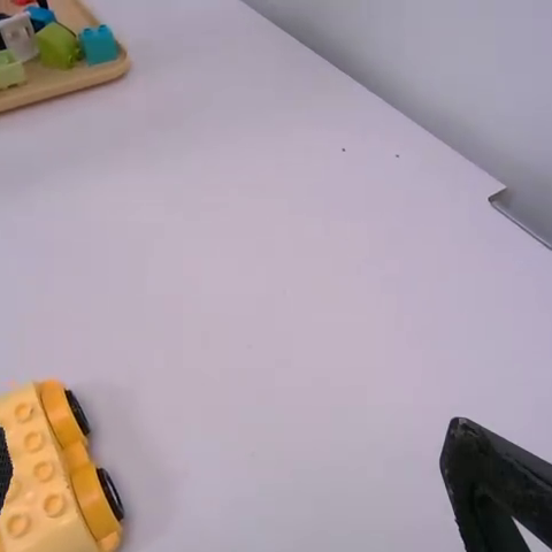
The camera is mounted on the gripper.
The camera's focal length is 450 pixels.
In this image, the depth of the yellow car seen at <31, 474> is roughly 201 mm.
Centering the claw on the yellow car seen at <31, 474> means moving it 86 mm to the left and 93 mm down.
